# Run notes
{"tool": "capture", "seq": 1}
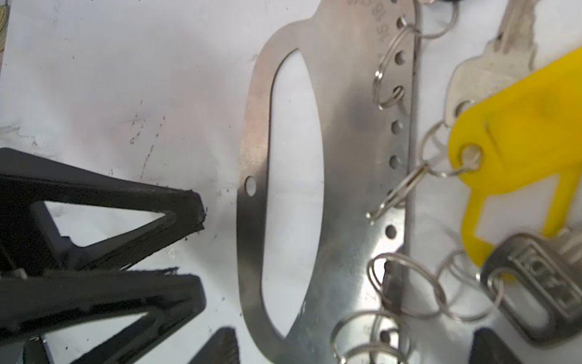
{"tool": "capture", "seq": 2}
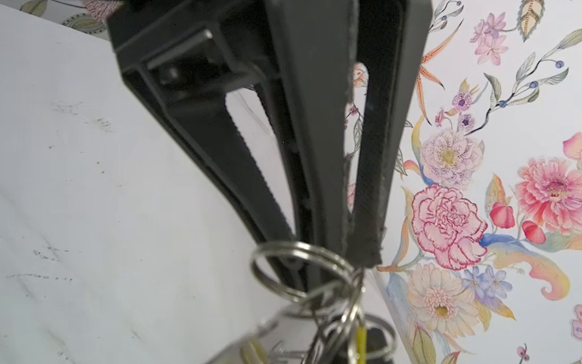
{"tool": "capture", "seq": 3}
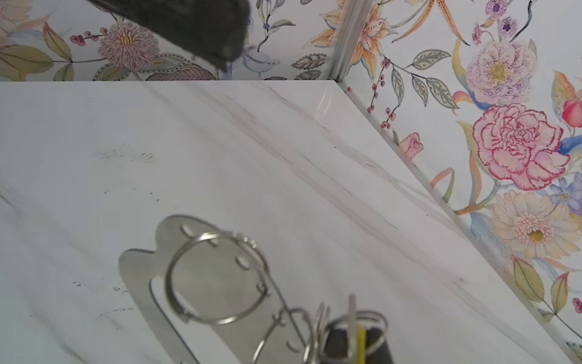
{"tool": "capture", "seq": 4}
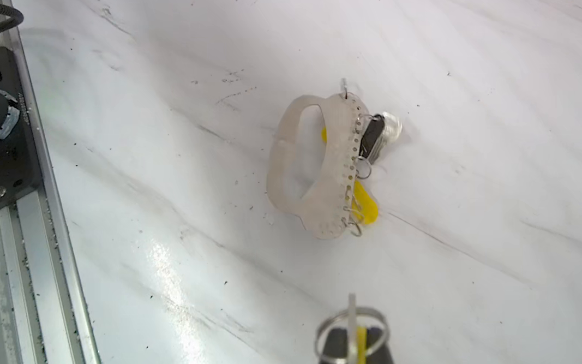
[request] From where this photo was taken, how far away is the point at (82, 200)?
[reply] ~16.6 in
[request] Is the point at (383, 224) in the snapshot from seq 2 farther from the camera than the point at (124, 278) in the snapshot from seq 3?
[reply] no
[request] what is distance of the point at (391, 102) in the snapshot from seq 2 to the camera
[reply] ~3.9 in
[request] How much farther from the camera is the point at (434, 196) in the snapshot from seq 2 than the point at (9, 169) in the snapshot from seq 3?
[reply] 7.5 in
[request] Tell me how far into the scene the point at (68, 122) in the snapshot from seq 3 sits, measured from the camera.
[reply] ~21.9 in
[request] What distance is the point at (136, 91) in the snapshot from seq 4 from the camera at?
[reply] ~17.9 in
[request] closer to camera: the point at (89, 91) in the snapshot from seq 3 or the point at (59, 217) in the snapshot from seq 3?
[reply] the point at (59, 217) in the snapshot from seq 3
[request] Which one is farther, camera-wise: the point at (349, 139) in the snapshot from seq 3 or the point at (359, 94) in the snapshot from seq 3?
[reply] the point at (359, 94) in the snapshot from seq 3
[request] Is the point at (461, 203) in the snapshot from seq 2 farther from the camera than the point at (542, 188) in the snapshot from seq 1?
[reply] yes
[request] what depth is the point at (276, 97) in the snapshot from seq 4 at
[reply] ~16.4 in
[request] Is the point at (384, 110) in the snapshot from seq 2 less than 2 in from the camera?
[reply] no
